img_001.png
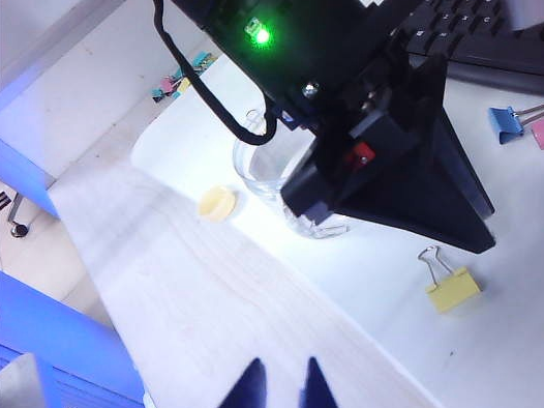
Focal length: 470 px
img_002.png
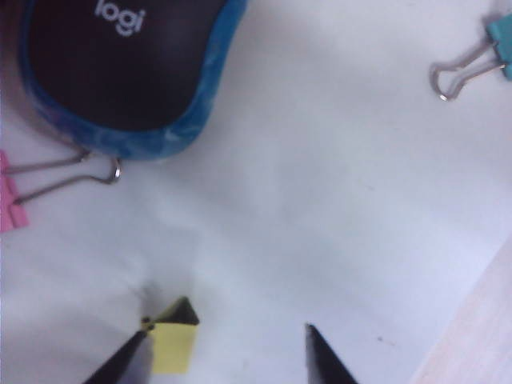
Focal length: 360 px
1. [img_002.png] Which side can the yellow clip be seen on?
left
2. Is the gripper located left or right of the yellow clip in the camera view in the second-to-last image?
left
